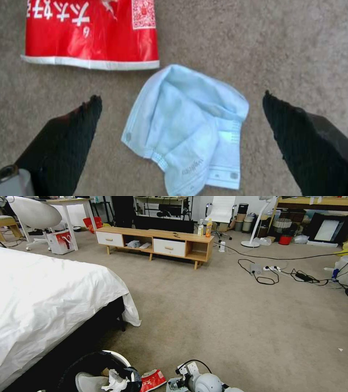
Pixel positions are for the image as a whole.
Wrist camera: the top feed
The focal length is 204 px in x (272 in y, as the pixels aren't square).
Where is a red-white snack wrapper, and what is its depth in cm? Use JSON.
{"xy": [90, 22], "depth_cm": 23.5}
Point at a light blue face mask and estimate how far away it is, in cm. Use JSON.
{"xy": [188, 130], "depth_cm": 20.2}
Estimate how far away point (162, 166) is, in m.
0.216
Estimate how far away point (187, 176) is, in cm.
20.4
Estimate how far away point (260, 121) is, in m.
0.225
